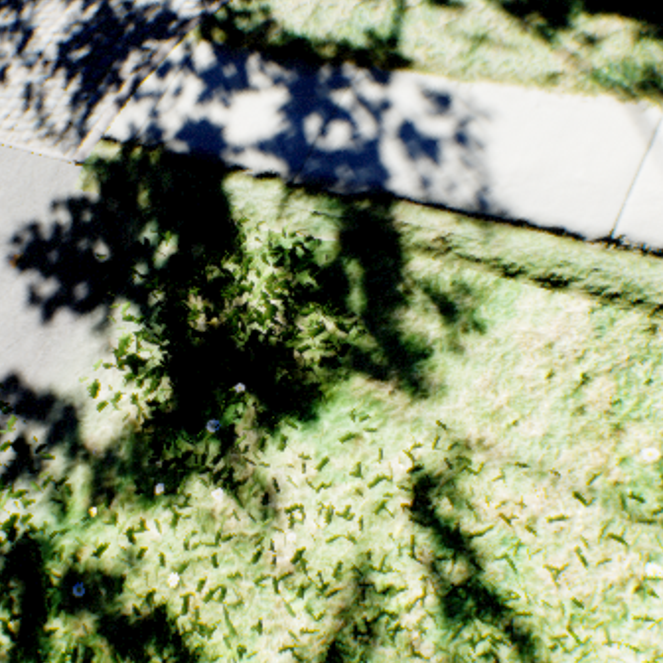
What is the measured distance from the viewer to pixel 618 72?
466 cm

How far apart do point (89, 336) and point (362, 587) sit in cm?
273

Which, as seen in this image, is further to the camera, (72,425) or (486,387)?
(72,425)

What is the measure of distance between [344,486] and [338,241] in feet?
5.85

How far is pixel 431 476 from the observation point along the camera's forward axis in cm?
370

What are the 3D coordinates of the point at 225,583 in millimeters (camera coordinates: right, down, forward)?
(-631, 1468, 3625)

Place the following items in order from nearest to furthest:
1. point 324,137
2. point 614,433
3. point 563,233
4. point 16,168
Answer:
point 614,433
point 563,233
point 324,137
point 16,168

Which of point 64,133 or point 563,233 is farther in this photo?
point 64,133

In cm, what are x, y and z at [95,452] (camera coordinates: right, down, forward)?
(-165, 84, 420)

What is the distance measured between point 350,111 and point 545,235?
6.16ft

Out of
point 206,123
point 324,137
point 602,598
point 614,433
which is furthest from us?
point 206,123

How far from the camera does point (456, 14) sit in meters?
5.31

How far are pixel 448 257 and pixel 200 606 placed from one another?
2693 millimetres

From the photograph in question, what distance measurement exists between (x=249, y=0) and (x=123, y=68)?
1.40 metres

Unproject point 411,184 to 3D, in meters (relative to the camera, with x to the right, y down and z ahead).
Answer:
(0.54, -1.04, 4.60)

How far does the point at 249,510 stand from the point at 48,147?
4.25 metres

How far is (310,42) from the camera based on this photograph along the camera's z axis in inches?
220

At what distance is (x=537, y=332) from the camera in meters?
3.98

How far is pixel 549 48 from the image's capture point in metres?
4.91

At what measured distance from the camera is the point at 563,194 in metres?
4.29

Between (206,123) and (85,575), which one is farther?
(206,123)

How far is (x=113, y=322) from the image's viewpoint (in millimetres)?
4711

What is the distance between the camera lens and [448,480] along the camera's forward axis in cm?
367
